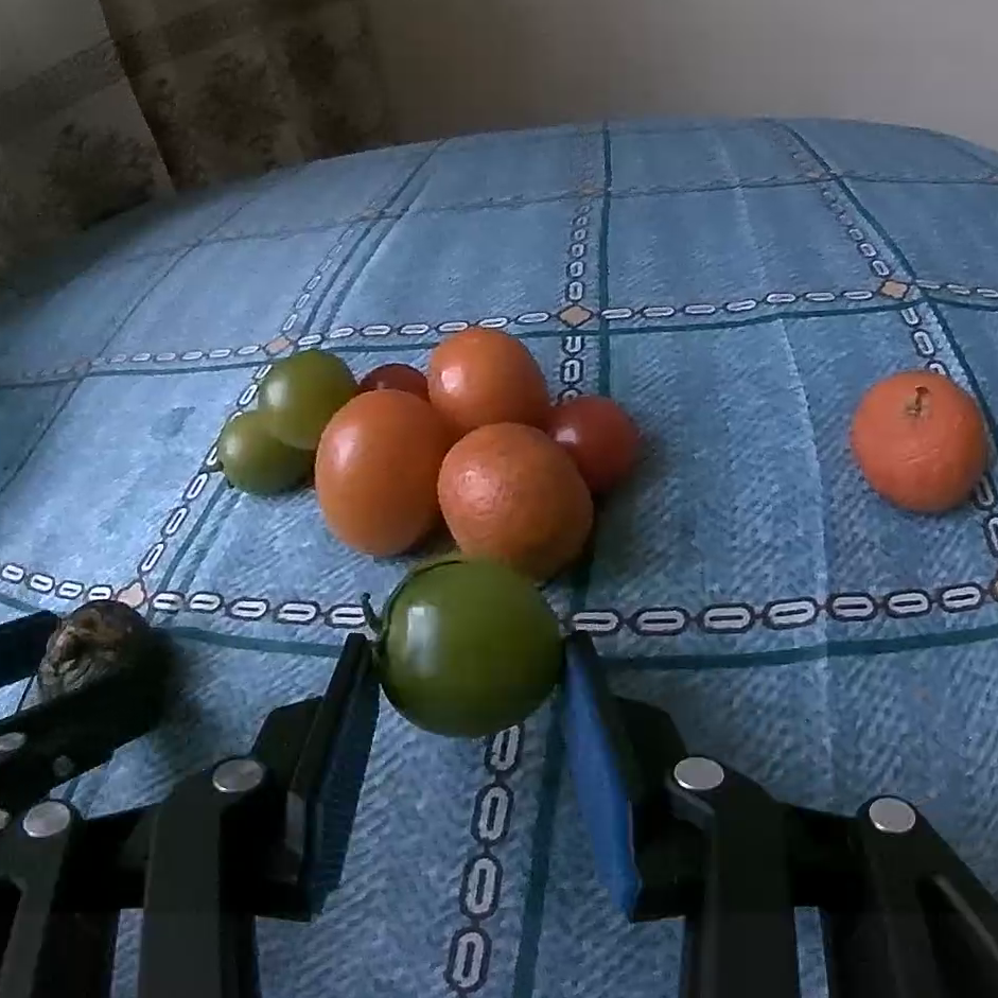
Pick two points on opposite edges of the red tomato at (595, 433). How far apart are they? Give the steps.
Actual size ~ 2.5 cm
Endpoints: (571, 399), (625, 476)
Size in pixels = sqrt((625 - 571)**2 + (476 - 399)**2) = 94 px
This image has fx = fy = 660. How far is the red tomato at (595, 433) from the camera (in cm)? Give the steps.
Distance = focal length * actual size / size in pixels = 660 * 2.5 / 94 = 17.6 cm
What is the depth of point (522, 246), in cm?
28.6
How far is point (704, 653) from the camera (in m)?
0.139
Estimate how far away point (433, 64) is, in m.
0.960
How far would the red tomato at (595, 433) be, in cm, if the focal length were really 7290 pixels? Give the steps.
Distance = focal length * actual size / size in pixels = 7290 * 2.5 / 94 = 193.9 cm
